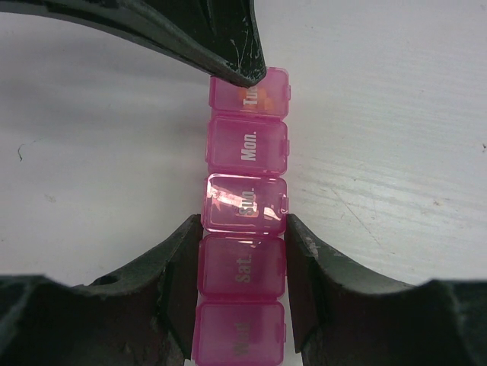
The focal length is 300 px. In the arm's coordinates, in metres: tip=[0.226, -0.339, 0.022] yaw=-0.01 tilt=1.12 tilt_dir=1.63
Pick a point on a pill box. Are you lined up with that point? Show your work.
Pill box: pixel (240, 203)
Where the gripper would land if it went straight down: (243, 220)
Offset right in the picture ≈ 0.001 m
Offset up in the picture ≈ 0.006 m
Picture right, in the arm's axes = (cos(yaw), sin(yaw)) = (cos(-0.01), sin(-0.01)) = (1.000, -0.010)
Picture up, in the arm's axes = (-sin(yaw), cos(yaw)) = (0.010, 1.000)
Move = offset right × picture right + offset up × picture up = 0.001 × (1.000, -0.010) + 0.006 × (0.010, 1.000) = (0.001, 0.006) m
Target = tip + move = (0.226, -0.339) + (0.001, 0.006) = (0.227, -0.333) m
Distance to move = √(0.001² + 0.006²) = 0.006 m
Lined up (within 0.02 m)? 0.006 < 0.02, so yes
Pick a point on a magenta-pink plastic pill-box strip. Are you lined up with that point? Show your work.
Magenta-pink plastic pill-box strip: pixel (240, 327)
Where the gripper would land if it went straight down: (243, 220)
Offset right in the picture ≈ 0.000 m
Offset up in the picture ≈ -0.047 m
Picture right, in the arm's axes = (cos(yaw), sin(yaw)) = (cos(-0.01), sin(-0.01)) = (1.000, -0.010)
Picture up, in the arm's axes = (-sin(yaw), cos(yaw)) = (0.010, 1.000)
Move = offset right × picture right + offset up × picture up = 0.000 × (1.000, -0.010) + (-0.047) × (0.010, 1.000) = (0.000, -0.047) m
Target = tip + move = (0.226, -0.339) + (0.000, -0.047) = (0.226, -0.386) m
Distance to move = √(0.000² + (-0.047)²) = 0.047 m
Lined up (within 0.02 m)? 0.047 ≥ 0.02, so no
